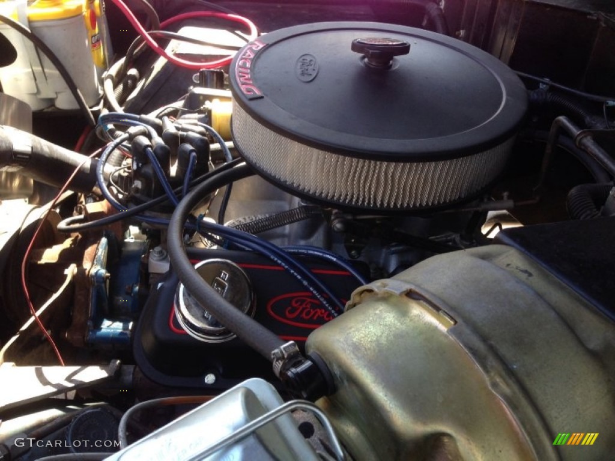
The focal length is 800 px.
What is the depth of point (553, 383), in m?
0.620
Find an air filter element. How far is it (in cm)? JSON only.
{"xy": [373, 113], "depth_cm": 84.4}
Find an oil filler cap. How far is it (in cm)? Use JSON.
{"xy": [226, 289], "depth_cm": 84.9}
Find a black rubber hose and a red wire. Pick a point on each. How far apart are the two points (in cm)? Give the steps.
Black rubber hose: at (200, 286), depth ≈ 78.4 cm
Red wire: at (29, 250), depth ≈ 101.9 cm
Difference across the image ≈ 25.0 cm
Depth difference = 101.9 - 78.4 = 23.5 cm
Straight-line distance = √(difference across the image² + depth difference²) = √(25.0² + 23.5²) = 34.3 cm
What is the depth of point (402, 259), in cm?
97.2
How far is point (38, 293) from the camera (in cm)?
107.3
